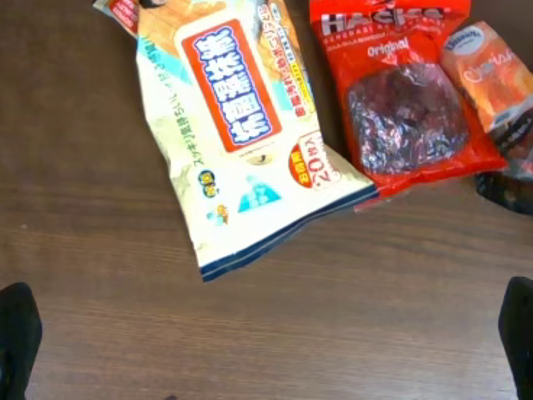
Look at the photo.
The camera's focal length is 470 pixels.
(1) Tell me the along-axis distance from the gripper's tips to the red candy bag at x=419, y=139.
A. 63.3 cm B. 22.3 cm C. 37.5 cm
Solution: B
(2) How far are the tips of the gripper jaws from the yellow wet-wipe pack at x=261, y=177?
A. 23.4 cm B. 11.0 cm C. 49.4 cm
Solution: A
(3) How much left-right adjustment before the fingers are lined up with the red candy bag?
A. right by 10.2 cm B. left by 10.2 cm
Solution: A
